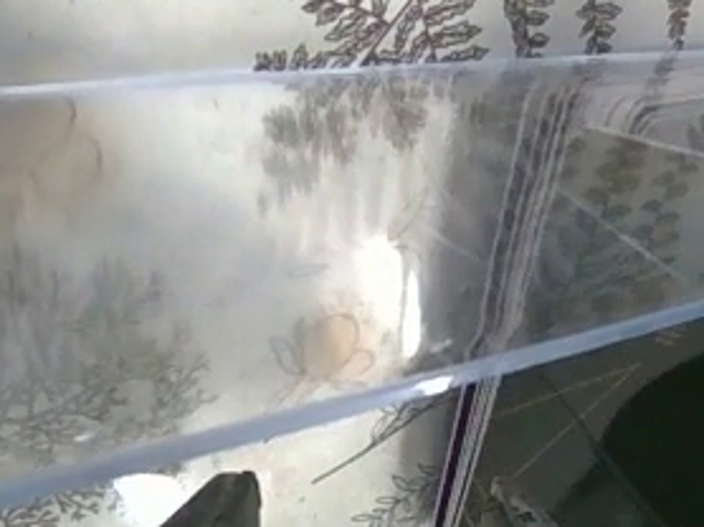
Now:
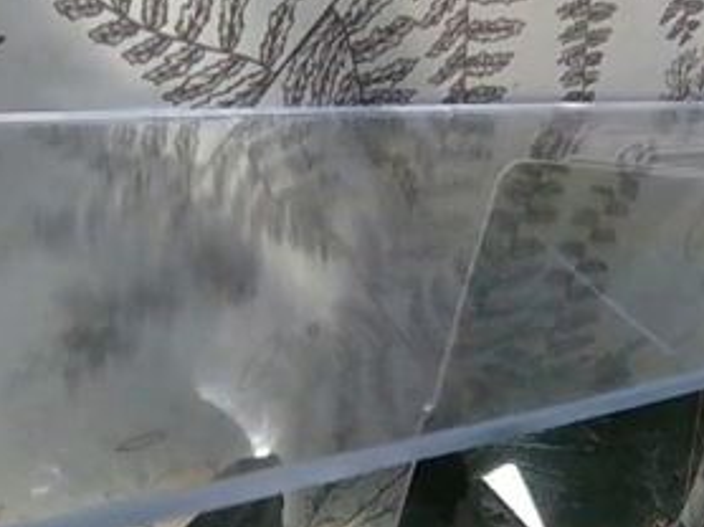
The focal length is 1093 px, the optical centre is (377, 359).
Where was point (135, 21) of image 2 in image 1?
out of view
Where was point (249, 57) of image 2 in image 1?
out of view
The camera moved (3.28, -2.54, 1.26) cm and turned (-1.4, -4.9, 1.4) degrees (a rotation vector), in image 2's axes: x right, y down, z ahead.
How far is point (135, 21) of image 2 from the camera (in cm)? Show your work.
In image 1: out of view, so can't triangulate
Estimated depth ≈ 11.1 cm
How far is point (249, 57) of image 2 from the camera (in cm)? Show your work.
In image 1: out of view, so can't triangulate
Estimated depth ≈ 12.1 cm
